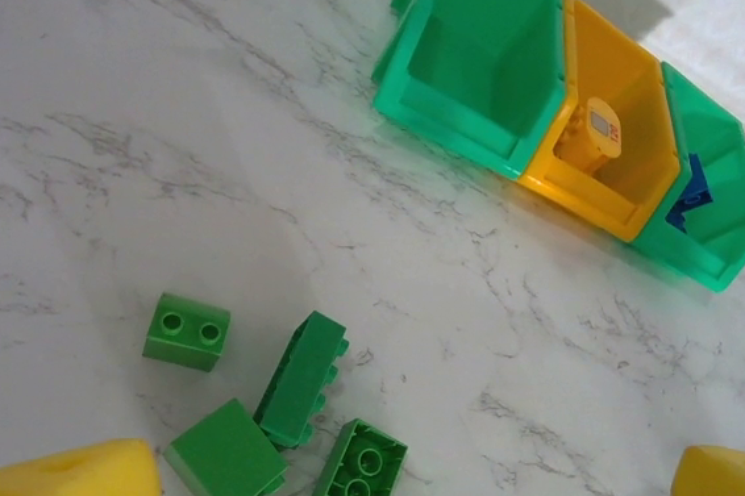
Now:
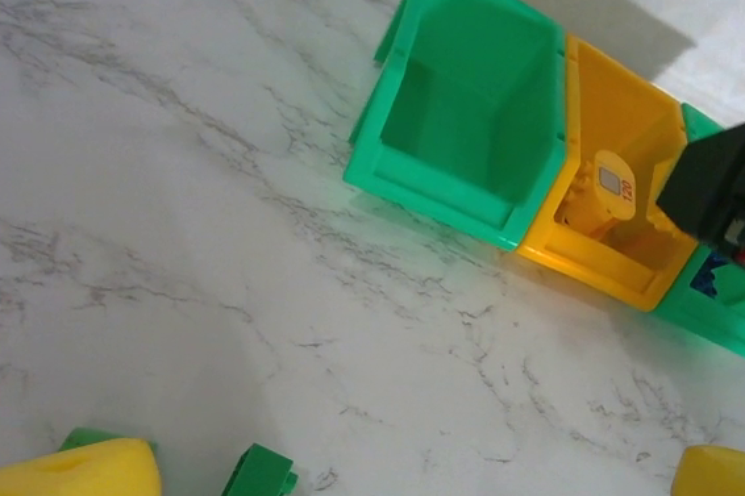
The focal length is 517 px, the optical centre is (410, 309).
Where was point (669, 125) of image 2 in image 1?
[650, 80]
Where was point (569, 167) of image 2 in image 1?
[568, 106]
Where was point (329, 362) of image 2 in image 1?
[363, 262]
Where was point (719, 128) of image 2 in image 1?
[693, 86]
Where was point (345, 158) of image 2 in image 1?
[369, 91]
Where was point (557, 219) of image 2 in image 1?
[555, 153]
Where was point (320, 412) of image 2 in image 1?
[357, 302]
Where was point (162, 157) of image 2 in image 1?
[212, 76]
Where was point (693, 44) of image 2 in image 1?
[670, 13]
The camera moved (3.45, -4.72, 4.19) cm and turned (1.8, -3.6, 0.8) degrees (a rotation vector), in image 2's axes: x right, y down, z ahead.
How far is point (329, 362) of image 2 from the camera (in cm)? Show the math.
Same point in image 1: (363, 262)
Lens distortion: small
With the camera's turn undone = (363, 262) rotated by (-1.8, 3.6, -0.8) degrees = (395, 279)
Disparity in y = 279 - 362 = -83 px
Pixels from centre = 279 - 309 = -30 px
Depth = (focal length * move down - pixels from centre * move ahead) / disparity = (517 * (-4.72) - (-30) * 4.19) / (-83) = (-2440.24 - (-125.7)) / (-83) = -2314.54 / (-83) = 27.9 cm
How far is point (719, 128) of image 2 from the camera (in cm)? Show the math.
Same point in image 1: (693, 86)
Lens distortion: small
With the camera's turn undone = (693, 86) rotated by (-1.8, 3.6, -0.8) degrees = (729, 93)
Disparity in y = 93 - 128 = -35 px
Pixels from centre = 93 - 309 = -216 px
Depth = (focal length * move down - pixels from centre * move ahead) / disparity = (517 * (-4.72) - (-216) * 4.19) / (-35) = (-2440.24 - (-905.04)) / (-35) = -1535.2 / (-35) = 43.9 cm
